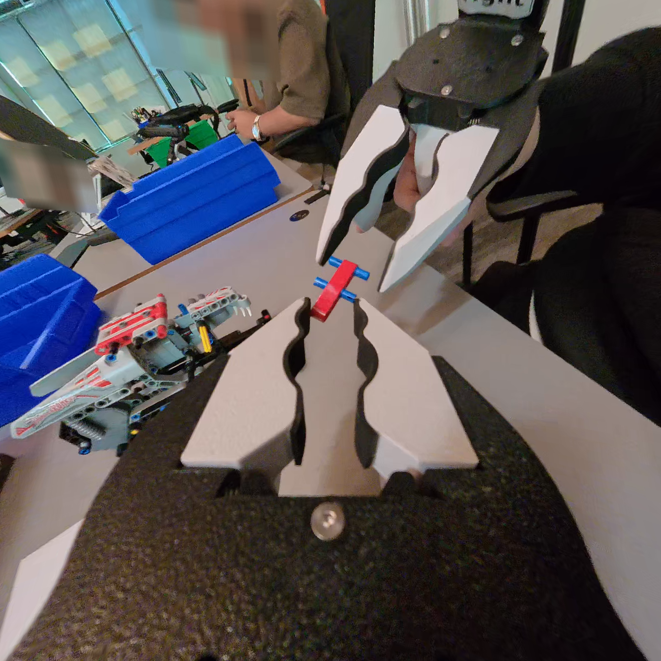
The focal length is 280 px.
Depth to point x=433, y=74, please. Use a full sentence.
Point x=433, y=74 lies at roughly 15.8 cm from the camera.
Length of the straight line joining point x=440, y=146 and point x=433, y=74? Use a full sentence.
The distance from point x=440, y=146 to point x=433, y=74 is 4.6 cm.
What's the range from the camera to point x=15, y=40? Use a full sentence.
The z-distance from the camera to point x=15, y=40 is 429.6 cm.
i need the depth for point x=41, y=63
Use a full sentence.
From the lens, point x=41, y=63 is about 449.2 cm away.
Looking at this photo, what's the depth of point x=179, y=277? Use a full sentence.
Looking through the camera, point x=179, y=277 is about 44.0 cm away.
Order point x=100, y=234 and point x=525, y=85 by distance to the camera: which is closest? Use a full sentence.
Between point x=525, y=85 and point x=100, y=234, the nearer to the camera turns out to be point x=525, y=85.
